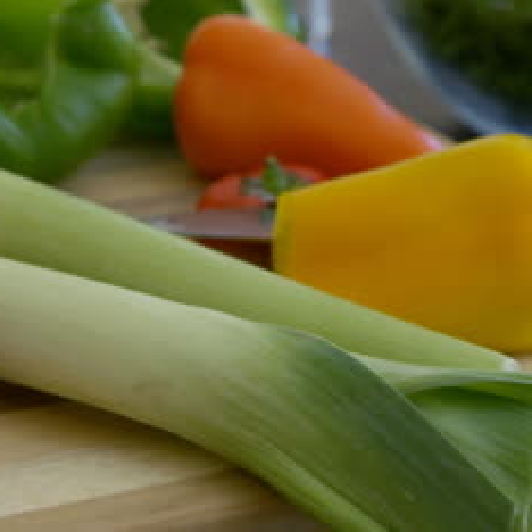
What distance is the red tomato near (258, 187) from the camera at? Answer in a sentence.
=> The red tomato near (258, 187) appears at a camera distance of 96.5 cm.
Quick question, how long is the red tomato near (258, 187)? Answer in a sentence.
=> From one end to the other, the red tomato near (258, 187) is roughly 4.3 cm.
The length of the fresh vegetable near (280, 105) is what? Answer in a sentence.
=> A ruler laid along the fresh vegetable near (280, 105) would read about 9.4 cm.
